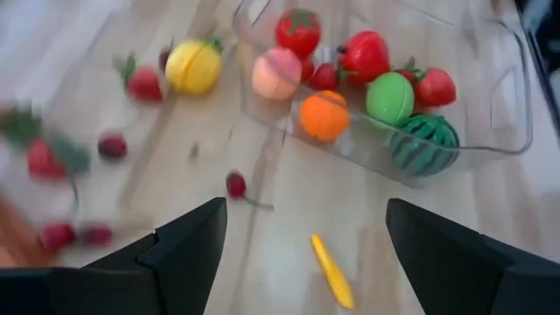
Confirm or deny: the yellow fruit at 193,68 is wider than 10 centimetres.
no
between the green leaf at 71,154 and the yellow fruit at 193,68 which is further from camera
yellow fruit
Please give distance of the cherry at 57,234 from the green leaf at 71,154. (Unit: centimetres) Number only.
6.8
